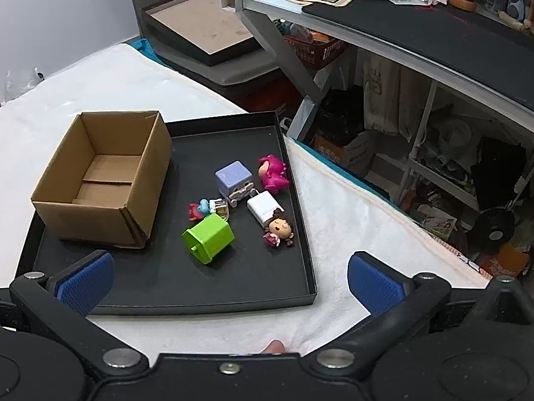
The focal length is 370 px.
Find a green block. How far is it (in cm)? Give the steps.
Pixel: (208, 238)
Edges: (189, 252), (229, 225)
Span in pixels = √((229 − 189)² + (252 − 225)²) = 48 px
Physical span ≈ 6.2 cm
Depth = focal length × physical span / span in pixels = 370 × 6.2 / 48 = 47.8 cm
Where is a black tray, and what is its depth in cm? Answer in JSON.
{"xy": [171, 298], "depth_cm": 43.7}
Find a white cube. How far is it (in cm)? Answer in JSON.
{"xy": [264, 205], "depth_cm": 50.9}
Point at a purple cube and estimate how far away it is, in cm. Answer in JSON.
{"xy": [233, 176], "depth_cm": 52.3}
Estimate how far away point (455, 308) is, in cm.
7.5
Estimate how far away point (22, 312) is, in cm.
7.5
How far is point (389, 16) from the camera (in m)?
0.474
